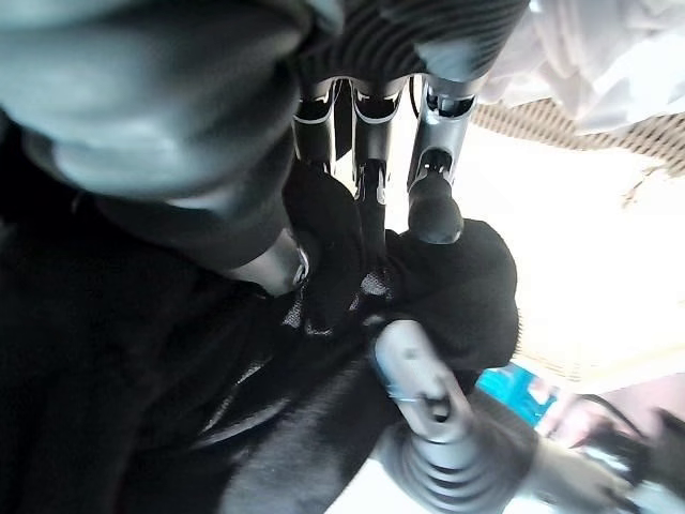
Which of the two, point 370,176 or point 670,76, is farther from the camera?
point 670,76

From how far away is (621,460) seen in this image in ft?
0.54

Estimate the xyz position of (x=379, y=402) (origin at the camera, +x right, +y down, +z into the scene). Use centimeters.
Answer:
(2.0, 4.8, 12.5)

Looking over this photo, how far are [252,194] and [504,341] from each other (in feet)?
0.37

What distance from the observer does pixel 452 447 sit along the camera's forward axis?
0.13 m

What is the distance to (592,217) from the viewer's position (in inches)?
13.37

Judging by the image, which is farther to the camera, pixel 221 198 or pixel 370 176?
pixel 370 176

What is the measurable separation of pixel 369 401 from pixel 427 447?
32 millimetres

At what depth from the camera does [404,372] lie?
11.5cm

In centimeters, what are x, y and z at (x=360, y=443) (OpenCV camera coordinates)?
(1.2, 6.2, 12.3)

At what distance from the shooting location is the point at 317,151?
14.3 cm

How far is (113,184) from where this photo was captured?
5.3 cm

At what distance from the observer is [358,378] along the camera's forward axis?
120 mm

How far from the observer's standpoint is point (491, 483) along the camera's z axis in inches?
5.51

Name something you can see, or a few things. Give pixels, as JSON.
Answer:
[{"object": "black cloth", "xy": [450, 278]}]

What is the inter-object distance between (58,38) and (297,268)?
0.219 ft

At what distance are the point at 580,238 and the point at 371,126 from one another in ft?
1.14

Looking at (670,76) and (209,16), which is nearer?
(209,16)
